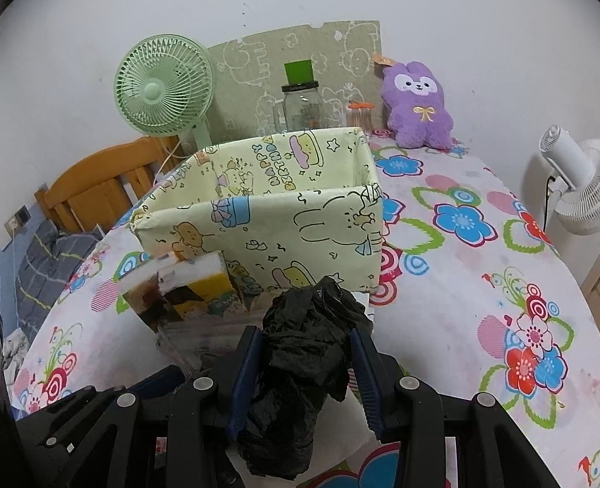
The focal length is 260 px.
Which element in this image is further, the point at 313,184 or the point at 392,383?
the point at 313,184

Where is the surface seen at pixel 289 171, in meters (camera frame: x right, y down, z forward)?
(-0.012, -0.085, 0.298)

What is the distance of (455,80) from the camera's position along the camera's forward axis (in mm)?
461

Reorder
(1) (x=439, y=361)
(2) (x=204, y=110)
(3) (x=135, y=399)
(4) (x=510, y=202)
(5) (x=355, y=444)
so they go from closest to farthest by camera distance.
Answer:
(3) (x=135, y=399) → (5) (x=355, y=444) → (1) (x=439, y=361) → (4) (x=510, y=202) → (2) (x=204, y=110)

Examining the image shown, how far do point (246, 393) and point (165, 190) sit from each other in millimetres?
215

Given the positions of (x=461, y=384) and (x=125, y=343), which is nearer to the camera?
(x=461, y=384)

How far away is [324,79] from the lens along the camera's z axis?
0.530 m

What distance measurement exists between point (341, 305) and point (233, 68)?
0.641m

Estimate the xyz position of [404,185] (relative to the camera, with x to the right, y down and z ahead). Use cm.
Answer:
(14.5, -8.4, 34.3)

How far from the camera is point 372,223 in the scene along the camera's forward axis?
163mm

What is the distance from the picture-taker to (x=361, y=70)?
50.2 cm

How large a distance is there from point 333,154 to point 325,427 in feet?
0.851

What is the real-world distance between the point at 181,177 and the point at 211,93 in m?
0.259

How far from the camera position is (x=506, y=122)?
0.482 metres

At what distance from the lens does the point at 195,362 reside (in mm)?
157

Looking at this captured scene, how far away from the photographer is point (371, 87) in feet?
1.715

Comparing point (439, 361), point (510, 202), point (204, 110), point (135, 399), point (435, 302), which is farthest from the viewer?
point (204, 110)

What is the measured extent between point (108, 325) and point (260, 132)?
564mm

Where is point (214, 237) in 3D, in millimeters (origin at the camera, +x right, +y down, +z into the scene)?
(-61, -5, 181)

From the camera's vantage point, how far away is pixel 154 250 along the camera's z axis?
19.7cm

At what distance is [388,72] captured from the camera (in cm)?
45.4

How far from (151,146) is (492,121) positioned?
93.4 cm

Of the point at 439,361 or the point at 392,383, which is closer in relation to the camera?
the point at 392,383
